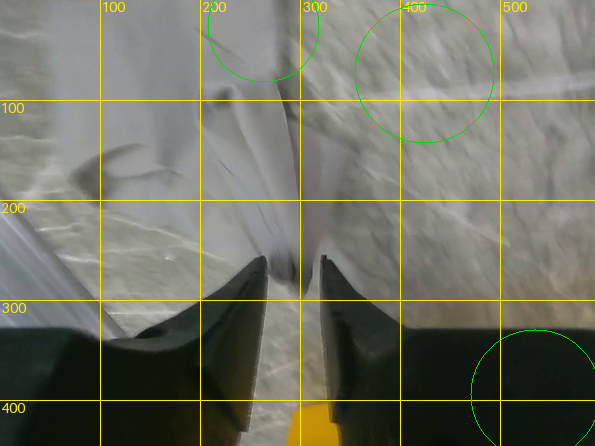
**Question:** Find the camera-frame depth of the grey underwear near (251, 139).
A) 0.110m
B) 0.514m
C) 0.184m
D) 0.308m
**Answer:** C

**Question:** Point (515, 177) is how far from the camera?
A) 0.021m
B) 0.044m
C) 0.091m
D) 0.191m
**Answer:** D

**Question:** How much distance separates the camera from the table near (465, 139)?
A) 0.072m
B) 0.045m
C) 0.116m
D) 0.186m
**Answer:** D

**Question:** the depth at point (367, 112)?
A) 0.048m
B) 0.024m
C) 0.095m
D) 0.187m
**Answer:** D

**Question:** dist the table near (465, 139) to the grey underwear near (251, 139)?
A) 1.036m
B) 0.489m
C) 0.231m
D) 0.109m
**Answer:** D

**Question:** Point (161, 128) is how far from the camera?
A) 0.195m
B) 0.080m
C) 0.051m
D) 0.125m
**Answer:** A

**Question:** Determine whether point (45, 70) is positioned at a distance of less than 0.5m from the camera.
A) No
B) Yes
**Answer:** B

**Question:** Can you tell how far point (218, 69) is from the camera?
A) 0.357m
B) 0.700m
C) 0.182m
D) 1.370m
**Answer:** C

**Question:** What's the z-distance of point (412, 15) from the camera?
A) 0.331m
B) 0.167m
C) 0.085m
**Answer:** B

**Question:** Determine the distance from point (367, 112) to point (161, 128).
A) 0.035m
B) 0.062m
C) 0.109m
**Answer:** C

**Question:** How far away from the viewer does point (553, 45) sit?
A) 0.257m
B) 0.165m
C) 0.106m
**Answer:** B

